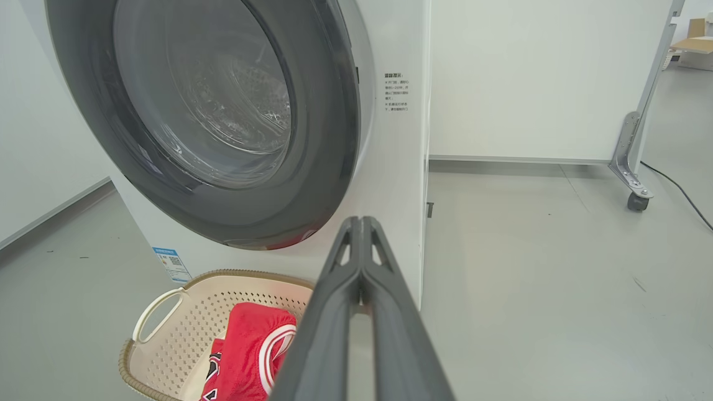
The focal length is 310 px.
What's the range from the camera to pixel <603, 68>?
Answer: 0.735m.
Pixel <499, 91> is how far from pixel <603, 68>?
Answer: 0.236m.
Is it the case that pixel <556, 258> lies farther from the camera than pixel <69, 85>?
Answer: Yes.
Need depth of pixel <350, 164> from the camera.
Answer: 0.331m.
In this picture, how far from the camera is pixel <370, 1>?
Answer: 0.300m.
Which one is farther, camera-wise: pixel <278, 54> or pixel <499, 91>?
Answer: Pixel <499, 91>.
